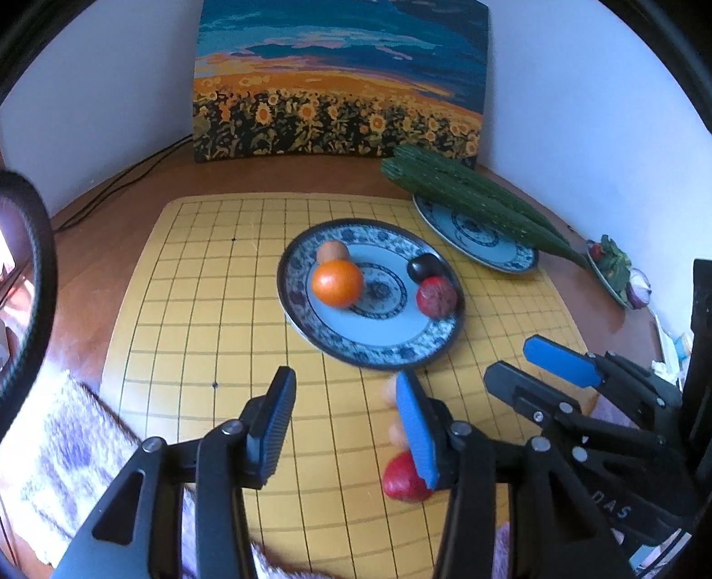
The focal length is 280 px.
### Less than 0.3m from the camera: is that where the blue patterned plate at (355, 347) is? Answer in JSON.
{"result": true}

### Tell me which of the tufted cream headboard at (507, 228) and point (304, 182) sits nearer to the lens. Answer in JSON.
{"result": null}

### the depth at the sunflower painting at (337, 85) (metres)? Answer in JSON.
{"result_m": 0.325}

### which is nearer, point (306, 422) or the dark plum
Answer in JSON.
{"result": "point (306, 422)"}

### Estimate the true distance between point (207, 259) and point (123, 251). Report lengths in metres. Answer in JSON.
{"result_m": 0.105}

